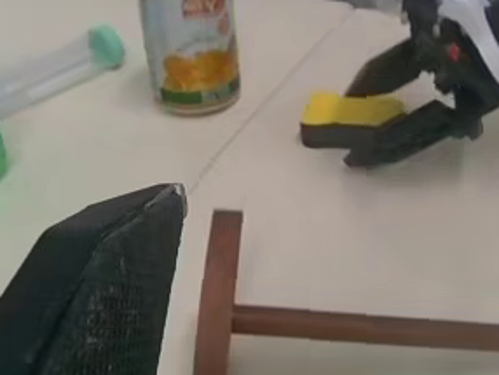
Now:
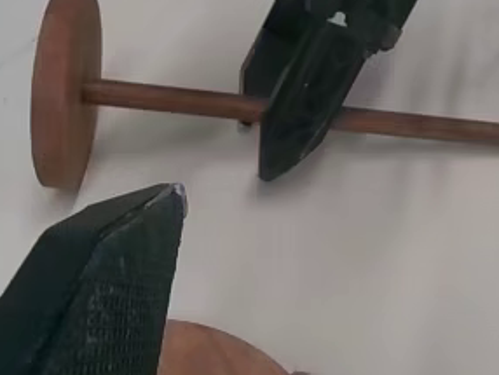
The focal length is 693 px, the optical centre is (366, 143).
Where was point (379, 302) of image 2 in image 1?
out of view
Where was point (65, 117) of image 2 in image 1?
[220, 362]
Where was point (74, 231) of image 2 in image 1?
on the gripper
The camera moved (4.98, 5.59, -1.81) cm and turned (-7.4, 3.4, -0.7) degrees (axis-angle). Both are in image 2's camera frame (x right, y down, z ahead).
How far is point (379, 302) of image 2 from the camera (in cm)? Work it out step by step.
Same point in image 1: out of view, so can't triangulate
Estimated depth ~ 27.0 cm
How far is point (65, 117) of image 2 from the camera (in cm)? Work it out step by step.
Same point in image 1: (220, 362)
Lens distortion: small
Without the rotation = (220, 362) rotated by (7.4, -3.4, 0.7) degrees = (180, 267)
Shift in y = 267 - 117 = 150 px
Pixels from centre = 267 - 143 = 124 px
Depth = (focal length * move down - pixels from centre * move ahead) / shift = (693 * 5.59 - 124 * (-1.81)) / 150 = (3873.87 - (-224.44)) / 150 = 4098.31 / 150 = 27.3 cm
